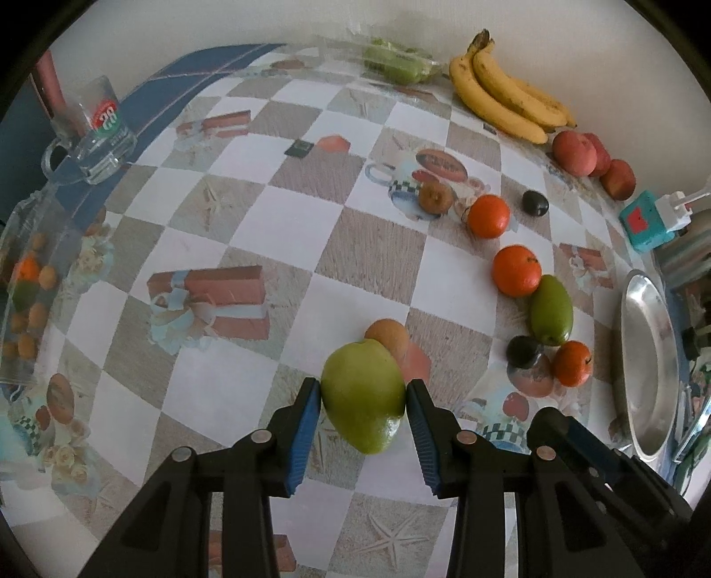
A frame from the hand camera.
How far away from the viewer does point (592, 349) sit, in centimeters? A rough figure will do.
19 centimetres.
Distance of point (423, 515) from the lens, in centimeters? A rough figure will do.
14 centimetres.
What depth would a depth sensor at the camera report for point (514, 180), in centimeters? A rough figure will do.
24 centimetres.
distance camera point (397, 166)
(Unit: centimeters) A rough figure will do.
22 centimetres.
